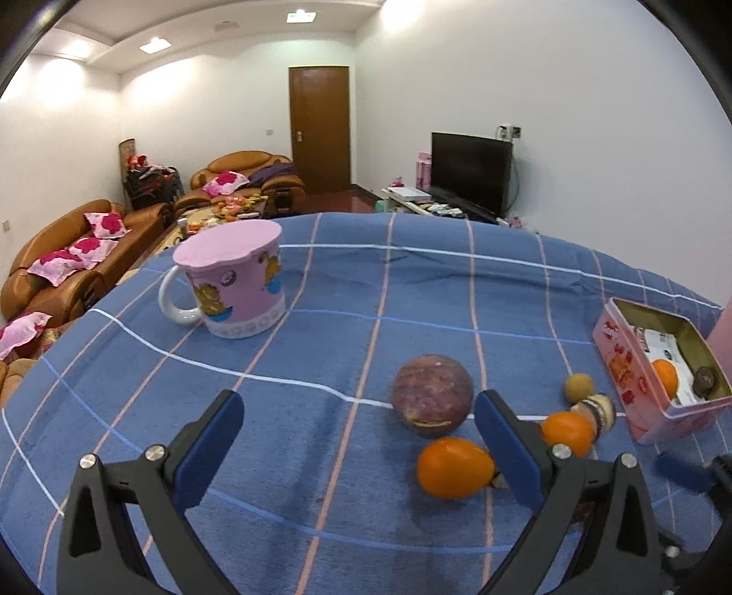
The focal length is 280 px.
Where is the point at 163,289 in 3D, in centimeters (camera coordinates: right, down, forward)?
(-17.9, -2.1, 21.2)

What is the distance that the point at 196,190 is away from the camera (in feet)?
9.148

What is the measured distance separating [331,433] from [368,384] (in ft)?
0.154

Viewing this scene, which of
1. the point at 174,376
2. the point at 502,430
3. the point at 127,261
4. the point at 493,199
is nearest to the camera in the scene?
the point at 502,430

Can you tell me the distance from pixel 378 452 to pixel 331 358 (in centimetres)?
8.5

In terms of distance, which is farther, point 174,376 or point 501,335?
point 501,335

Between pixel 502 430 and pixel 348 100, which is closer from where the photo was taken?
pixel 502 430

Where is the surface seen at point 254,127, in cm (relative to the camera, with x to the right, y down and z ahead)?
(-145.5, -261.0, 310.2)

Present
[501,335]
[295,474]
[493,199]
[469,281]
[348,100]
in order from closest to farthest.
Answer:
[295,474], [501,335], [469,281], [493,199], [348,100]

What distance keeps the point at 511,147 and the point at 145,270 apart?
62.70 inches

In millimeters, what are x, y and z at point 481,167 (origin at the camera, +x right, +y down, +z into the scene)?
(722, -846, 1358)

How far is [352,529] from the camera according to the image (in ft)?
0.366

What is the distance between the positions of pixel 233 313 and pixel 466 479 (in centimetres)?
20.7

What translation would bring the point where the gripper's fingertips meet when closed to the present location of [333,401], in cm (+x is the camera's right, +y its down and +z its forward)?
(-1.6, 2.4, 4.9)

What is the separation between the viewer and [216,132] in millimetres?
2942

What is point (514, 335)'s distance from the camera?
0.233 m

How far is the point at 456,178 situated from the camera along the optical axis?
160.8cm

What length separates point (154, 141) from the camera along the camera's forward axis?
2.620 m

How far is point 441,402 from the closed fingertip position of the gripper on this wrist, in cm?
4.6

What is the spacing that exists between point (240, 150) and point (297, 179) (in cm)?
126.9

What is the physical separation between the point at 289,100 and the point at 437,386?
14.188 ft

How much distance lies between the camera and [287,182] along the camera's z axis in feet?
9.188

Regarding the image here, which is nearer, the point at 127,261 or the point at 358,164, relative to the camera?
the point at 127,261

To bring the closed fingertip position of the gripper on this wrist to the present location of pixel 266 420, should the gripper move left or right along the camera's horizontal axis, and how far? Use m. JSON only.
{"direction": "left", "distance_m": 0.059}

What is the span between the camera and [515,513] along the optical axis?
109 mm

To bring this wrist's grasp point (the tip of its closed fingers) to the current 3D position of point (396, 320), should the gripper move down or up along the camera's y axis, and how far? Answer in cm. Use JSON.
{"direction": "up", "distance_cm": 2.8}

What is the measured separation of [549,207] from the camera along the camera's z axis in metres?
1.129
